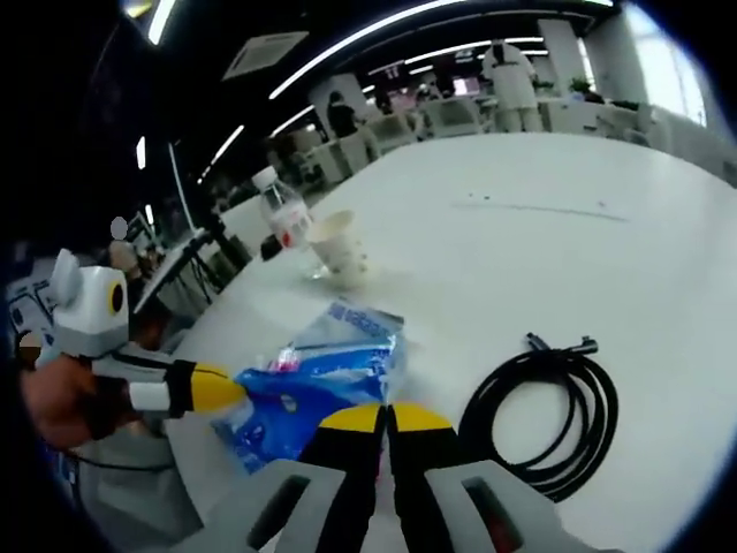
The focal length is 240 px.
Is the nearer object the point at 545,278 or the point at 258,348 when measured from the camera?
the point at 545,278

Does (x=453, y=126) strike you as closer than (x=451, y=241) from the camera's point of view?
No

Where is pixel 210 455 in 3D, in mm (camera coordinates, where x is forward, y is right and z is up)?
(185, -200, -196)

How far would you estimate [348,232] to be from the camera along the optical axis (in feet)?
0.846

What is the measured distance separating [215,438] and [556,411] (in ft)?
1.116

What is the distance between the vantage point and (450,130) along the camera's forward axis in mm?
2023

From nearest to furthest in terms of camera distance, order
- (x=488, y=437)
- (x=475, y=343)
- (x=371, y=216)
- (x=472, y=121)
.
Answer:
(x=488, y=437), (x=475, y=343), (x=371, y=216), (x=472, y=121)

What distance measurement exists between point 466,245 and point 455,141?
0.673 meters

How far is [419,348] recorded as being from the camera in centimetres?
20.8

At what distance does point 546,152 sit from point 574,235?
383 mm

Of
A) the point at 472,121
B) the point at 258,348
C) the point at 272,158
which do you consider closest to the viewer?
the point at 258,348

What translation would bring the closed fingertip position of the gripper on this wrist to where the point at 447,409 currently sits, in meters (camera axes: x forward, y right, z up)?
(0.032, 0.038, -0.033)

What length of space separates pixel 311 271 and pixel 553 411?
0.365 m

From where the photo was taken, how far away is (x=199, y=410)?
12.5cm

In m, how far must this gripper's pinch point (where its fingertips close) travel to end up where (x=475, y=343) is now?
0.092

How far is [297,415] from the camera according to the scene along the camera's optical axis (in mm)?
147

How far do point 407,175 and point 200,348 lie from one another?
61.2 centimetres

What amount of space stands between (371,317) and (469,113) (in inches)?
97.38

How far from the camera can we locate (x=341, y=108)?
250.1 cm

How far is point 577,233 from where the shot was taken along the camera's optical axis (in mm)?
224

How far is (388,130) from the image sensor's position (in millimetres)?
2294

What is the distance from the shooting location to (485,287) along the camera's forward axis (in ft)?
0.748

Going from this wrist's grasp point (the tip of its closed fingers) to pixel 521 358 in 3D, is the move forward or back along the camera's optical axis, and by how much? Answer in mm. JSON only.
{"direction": "forward", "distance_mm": 21}

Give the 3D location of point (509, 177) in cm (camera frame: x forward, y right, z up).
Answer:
(38.4, 24.6, 21.2)

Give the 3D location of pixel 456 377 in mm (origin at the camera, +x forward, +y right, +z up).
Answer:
(175, 60, -68)

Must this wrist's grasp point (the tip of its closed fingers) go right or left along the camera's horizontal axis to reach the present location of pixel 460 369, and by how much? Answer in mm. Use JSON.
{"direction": "right", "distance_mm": 52}
